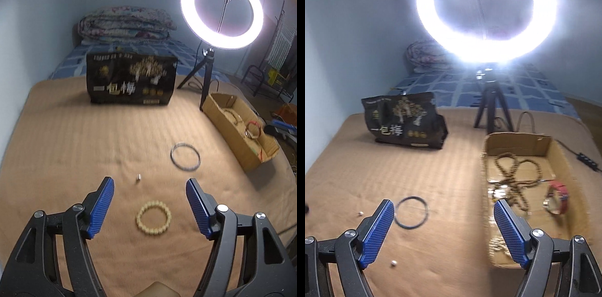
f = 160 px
depth reading for the box at (560, 153):
280mm
point (554, 163) or the red watch at (559, 196) farther away:
Point (554, 163)
distance camera to point (398, 205):
292mm
point (412, 46) z-depth:
900mm
point (440, 107) camera depth:
598mm
foreground pick, point (398, 231) vs point (434, 193):
Point (398, 231)
